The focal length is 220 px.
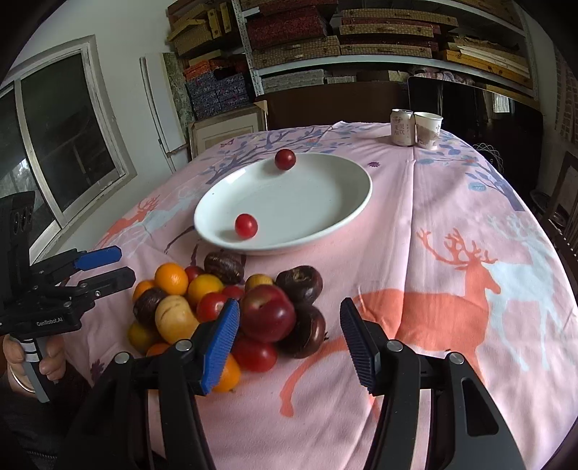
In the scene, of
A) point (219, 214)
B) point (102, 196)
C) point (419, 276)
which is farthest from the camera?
point (102, 196)

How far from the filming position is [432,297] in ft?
0.554

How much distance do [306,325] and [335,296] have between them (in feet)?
0.191

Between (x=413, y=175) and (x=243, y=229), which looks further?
(x=413, y=175)

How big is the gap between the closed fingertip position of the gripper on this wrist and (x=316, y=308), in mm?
37

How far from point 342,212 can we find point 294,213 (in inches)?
2.59

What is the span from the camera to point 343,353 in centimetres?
15.2

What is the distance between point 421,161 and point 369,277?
1.073 feet

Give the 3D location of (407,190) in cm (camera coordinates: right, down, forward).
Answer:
(18.2, -8.8, 30.7)

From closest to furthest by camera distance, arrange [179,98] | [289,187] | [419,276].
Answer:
[419,276] < [289,187] < [179,98]

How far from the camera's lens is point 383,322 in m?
0.164

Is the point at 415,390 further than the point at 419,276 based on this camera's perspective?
No

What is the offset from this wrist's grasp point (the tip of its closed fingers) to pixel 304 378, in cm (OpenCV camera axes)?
(0.9, 6.0, 1.4)

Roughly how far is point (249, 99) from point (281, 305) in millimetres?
1587

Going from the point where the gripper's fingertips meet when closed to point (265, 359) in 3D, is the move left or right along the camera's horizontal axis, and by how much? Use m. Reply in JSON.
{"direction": "left", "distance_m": 0.019}

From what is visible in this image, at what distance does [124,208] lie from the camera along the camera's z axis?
1.094 meters

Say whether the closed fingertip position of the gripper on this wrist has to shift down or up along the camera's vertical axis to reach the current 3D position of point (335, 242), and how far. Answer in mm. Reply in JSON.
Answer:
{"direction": "up", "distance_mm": 41}

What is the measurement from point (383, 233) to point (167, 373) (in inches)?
9.78

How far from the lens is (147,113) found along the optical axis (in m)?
1.093

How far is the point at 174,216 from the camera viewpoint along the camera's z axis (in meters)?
0.393

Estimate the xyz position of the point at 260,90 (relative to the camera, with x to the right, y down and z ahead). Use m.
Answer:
(-0.200, -1.021, 1.183)

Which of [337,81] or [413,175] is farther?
[337,81]

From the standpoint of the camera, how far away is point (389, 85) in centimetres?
89.3

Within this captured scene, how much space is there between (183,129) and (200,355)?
72.20 inches

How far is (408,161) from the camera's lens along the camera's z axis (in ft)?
1.266

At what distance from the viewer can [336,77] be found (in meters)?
1.023

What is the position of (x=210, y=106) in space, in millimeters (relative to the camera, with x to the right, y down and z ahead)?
(-619, -1073, 1377)
